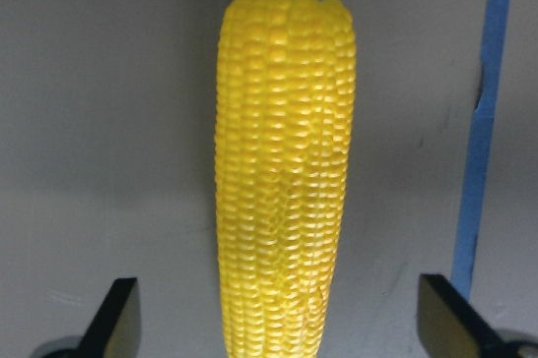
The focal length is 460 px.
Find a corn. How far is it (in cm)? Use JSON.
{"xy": [286, 62], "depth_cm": 14.7}
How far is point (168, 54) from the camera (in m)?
0.191
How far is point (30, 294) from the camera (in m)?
0.209
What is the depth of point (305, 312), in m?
0.168
